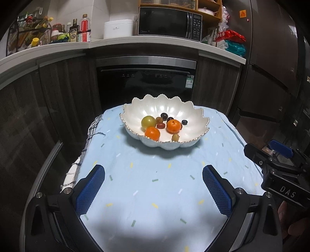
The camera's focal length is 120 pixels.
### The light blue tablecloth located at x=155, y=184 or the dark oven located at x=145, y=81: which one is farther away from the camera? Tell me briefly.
Farther: the dark oven

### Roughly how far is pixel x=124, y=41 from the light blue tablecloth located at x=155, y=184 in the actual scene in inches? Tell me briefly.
Roughly 24.8 inches.

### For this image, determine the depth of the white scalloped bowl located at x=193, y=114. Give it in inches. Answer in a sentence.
It's 16.6 inches away.

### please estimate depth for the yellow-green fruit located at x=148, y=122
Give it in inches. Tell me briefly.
About 14.0 inches from the camera.

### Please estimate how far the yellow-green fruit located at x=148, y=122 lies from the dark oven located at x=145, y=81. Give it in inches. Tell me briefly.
approx 15.2 inches

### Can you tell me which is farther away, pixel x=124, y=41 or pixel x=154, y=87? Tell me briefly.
Looks like pixel x=154, y=87.

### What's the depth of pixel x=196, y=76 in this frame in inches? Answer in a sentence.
It's roughly 23.9 inches from the lens.

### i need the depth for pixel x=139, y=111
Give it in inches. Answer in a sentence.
It's 17.0 inches away.

